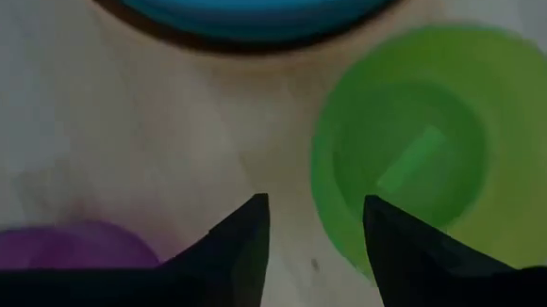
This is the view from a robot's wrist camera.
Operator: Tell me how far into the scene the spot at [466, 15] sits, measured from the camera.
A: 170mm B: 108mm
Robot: A: 170mm
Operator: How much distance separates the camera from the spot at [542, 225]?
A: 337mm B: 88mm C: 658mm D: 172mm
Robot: D: 172mm
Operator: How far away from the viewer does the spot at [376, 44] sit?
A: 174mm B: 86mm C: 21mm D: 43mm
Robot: A: 174mm
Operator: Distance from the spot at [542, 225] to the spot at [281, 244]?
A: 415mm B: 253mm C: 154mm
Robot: C: 154mm
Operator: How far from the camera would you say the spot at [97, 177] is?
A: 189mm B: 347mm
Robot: A: 189mm
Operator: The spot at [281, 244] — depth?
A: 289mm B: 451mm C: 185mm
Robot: C: 185mm
